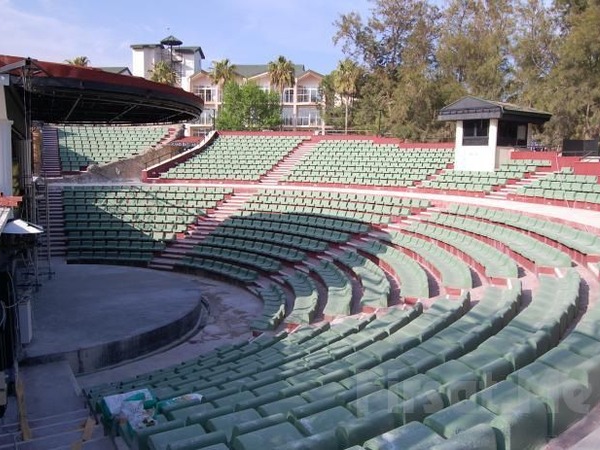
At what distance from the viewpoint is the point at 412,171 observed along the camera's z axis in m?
27.1

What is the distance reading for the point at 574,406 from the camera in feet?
13.3

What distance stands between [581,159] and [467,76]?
21.1m

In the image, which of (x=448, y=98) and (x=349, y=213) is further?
(x=448, y=98)

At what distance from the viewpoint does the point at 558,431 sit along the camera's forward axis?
3902 millimetres

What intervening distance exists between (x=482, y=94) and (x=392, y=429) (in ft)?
138

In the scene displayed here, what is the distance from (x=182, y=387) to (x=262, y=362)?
1.43 metres

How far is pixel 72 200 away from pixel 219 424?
21.6 meters

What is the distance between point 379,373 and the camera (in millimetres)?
5958

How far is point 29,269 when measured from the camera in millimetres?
13954

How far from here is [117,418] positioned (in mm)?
6351

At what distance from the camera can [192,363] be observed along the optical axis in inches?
410

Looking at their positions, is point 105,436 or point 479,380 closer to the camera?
point 479,380

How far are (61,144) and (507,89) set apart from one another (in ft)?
109

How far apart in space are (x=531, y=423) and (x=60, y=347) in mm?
9683

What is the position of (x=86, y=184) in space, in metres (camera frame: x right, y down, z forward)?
(-11.42, -2.17, 29.36)

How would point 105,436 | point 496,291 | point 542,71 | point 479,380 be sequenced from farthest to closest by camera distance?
point 542,71 → point 496,291 → point 105,436 → point 479,380

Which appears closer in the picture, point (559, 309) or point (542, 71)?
point (559, 309)

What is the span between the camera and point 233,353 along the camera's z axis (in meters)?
10.2

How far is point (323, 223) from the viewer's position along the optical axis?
792 inches

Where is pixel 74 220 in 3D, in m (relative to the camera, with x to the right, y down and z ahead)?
(-9.45, -0.19, 23.00)

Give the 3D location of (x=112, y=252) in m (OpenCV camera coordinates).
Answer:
(-7.34, 1.08, 21.51)

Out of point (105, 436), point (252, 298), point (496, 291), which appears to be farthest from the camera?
point (252, 298)
